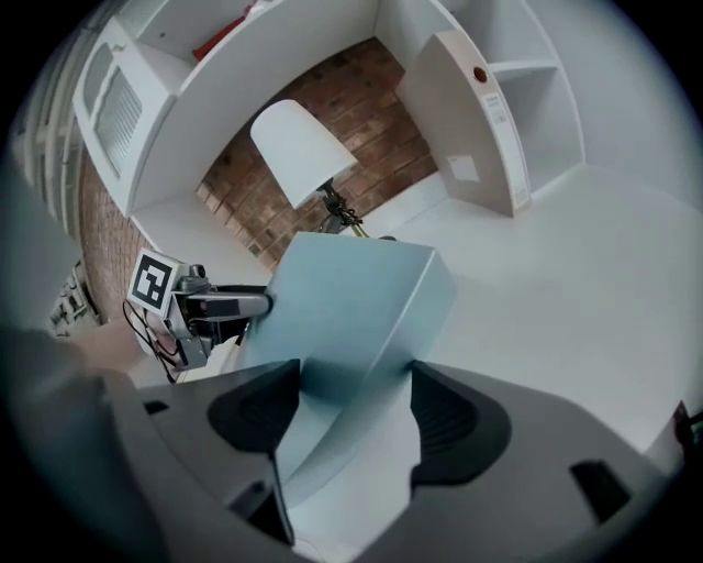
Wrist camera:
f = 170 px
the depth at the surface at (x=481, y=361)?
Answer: 14.2 cm.
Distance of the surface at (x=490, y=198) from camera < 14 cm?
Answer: Nope.
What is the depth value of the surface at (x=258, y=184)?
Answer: 45.4 cm.
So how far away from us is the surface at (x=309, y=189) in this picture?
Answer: 24.9 cm.
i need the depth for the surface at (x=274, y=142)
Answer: 21.4 cm.
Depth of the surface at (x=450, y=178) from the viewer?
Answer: 35.2 cm.
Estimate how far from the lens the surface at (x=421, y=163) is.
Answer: 43.8 cm.
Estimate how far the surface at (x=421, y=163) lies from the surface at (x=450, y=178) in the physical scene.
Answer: 14.2 cm.
